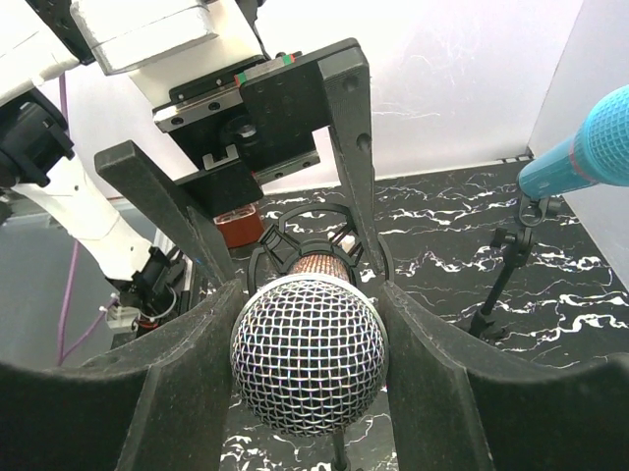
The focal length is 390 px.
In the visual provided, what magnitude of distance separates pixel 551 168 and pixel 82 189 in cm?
48.9

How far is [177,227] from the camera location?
20.7cm

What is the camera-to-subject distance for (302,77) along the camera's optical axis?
0.182 metres

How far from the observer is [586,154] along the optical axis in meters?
0.178

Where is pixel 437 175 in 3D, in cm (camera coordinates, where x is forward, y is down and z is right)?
(83.0, -13.9, 26.5)

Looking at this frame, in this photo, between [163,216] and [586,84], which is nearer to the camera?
[163,216]

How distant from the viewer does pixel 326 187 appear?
2.761ft

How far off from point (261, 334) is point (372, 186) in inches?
4.94

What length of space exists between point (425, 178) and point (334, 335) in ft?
2.533

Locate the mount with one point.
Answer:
(295,241)

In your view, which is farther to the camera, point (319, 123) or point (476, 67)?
point (476, 67)

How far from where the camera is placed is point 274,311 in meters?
0.116

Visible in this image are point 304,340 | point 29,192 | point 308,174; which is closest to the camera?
point 304,340

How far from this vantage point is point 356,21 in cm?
63.1

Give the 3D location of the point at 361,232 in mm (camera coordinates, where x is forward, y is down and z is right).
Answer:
(224, -4, 27)

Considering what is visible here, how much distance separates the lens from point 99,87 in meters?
0.683

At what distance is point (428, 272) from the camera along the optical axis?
68.3 centimetres

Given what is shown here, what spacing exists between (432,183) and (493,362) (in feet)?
2.587
